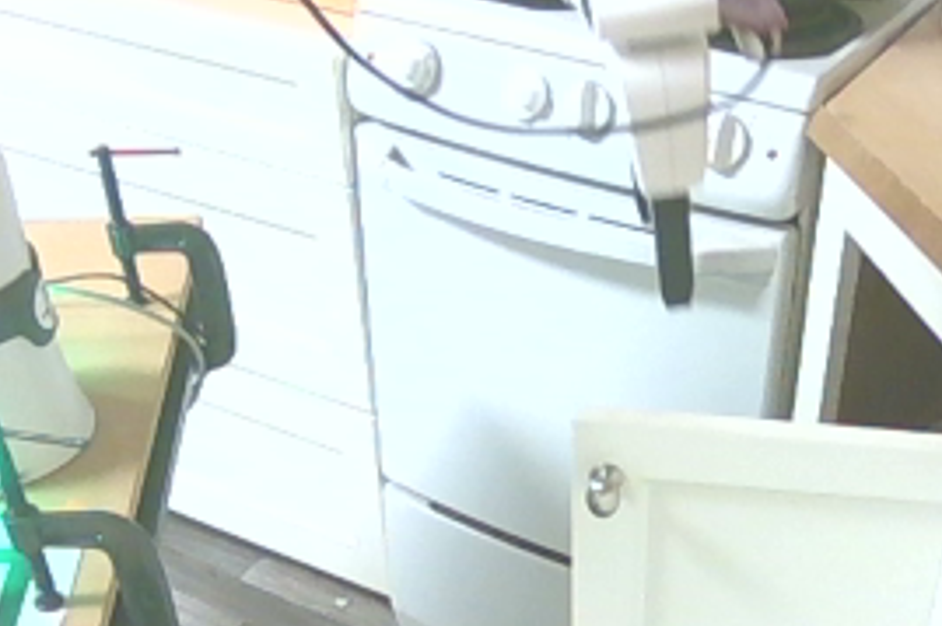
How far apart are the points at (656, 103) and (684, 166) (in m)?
0.038
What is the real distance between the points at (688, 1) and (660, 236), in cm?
15.3
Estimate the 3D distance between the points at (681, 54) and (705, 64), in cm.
1.3
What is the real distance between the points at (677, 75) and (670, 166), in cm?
4.8
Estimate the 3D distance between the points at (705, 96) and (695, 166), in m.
0.038
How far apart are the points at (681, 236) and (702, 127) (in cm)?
10.0
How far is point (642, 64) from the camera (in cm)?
69.5
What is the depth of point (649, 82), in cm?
69.8
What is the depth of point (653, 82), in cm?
69.8
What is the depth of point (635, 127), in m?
0.709
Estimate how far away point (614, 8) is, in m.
0.681
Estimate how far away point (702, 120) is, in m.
0.711
